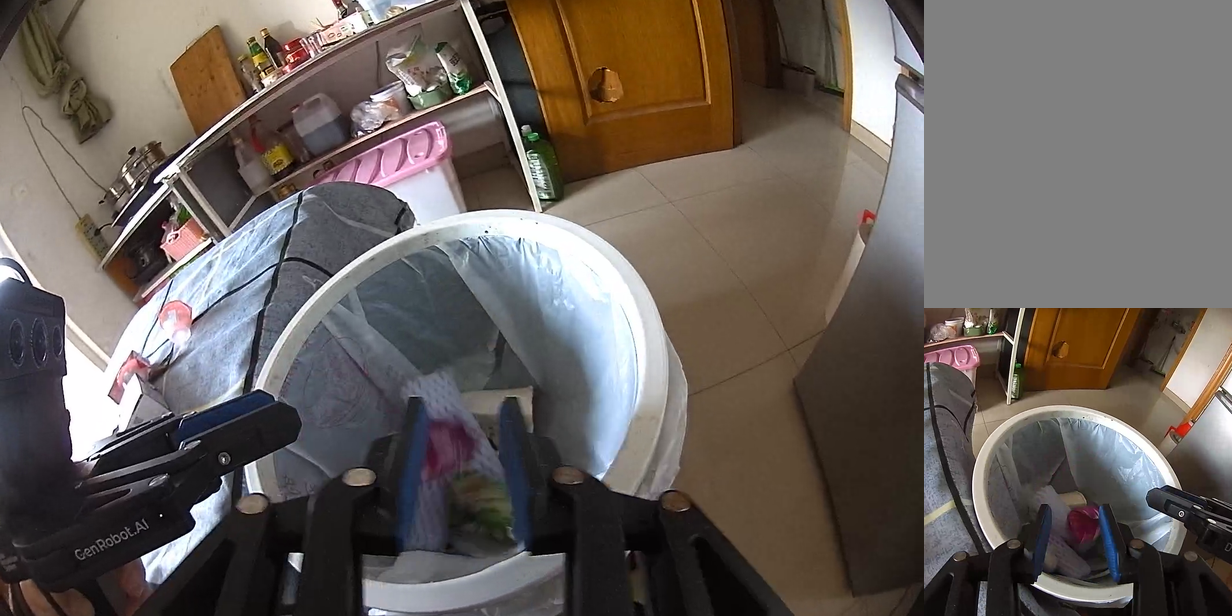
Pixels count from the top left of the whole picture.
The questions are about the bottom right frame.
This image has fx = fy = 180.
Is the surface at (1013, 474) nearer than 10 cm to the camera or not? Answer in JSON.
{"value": false}
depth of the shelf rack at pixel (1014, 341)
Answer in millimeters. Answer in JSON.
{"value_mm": 738}
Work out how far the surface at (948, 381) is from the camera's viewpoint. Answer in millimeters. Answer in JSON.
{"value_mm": 278}
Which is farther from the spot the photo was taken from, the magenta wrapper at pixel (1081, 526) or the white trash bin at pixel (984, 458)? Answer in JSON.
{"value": "magenta wrapper"}
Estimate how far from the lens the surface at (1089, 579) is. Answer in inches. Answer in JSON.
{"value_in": 7.6}
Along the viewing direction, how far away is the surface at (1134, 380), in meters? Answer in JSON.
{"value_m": 2.070}
